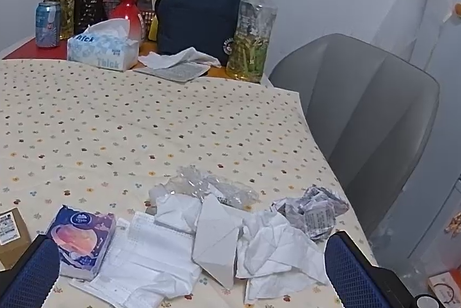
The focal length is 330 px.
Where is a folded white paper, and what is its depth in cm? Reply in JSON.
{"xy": [215, 242], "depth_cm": 26.5}
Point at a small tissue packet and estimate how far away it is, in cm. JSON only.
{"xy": [82, 240], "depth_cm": 26.6}
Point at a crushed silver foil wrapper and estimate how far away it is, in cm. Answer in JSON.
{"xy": [311, 211], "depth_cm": 30.1}
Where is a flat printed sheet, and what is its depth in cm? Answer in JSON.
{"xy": [145, 273], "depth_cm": 26.0}
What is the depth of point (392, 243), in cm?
115.5
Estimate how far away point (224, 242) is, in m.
0.263
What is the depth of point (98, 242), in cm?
26.8
